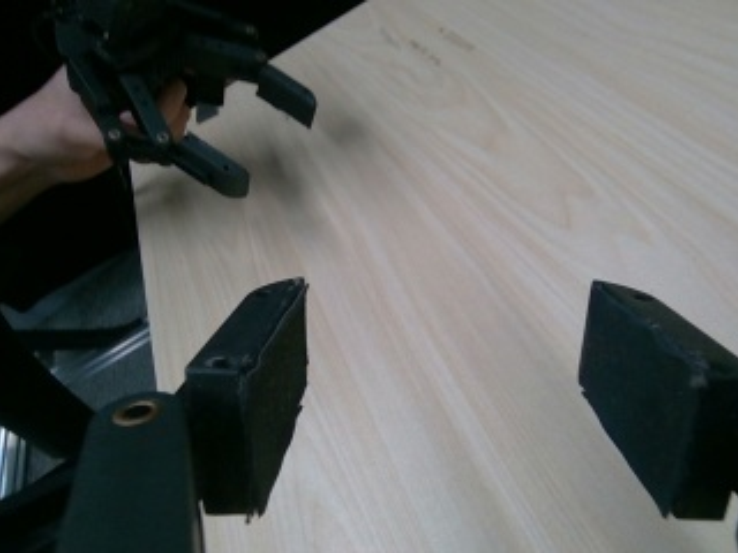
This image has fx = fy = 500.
(1) how far between the spot at (x=469, y=261) and the spot at (x=499, y=284)
Report lengths in mm. A rough figure will do. Digits only.
Solution: 22
(2) The spot at (x=469, y=261) or the spot at (x=273, y=240): which one is nearer the camera?
Solution: spot at (x=469, y=261)
(3) I'm wondering how far the spot at (x=711, y=243) is from the spot at (x=653, y=137). Report lengths in mm. A rough figure will do. Digits only.
Solution: 74
(4) Estimate the camera's range to the spot at (x=653, y=137). Report lengths in mm. A rough figure will do. Digits only.
Solution: 256
